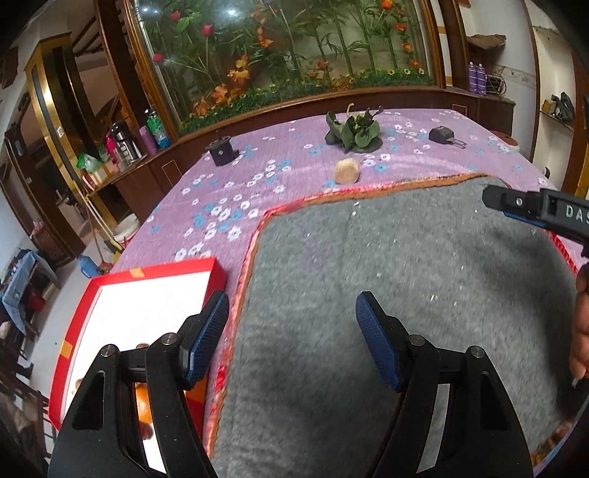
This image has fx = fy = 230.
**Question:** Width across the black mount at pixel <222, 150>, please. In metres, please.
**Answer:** approximately 0.059 m

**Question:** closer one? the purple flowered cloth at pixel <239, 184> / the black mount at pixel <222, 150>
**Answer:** the purple flowered cloth

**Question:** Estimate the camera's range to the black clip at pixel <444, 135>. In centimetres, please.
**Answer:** approximately 35.6 cm

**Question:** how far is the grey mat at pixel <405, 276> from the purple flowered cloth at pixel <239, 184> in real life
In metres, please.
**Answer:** approximately 0.347 m

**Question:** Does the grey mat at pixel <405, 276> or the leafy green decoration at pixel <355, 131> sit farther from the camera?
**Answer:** the leafy green decoration

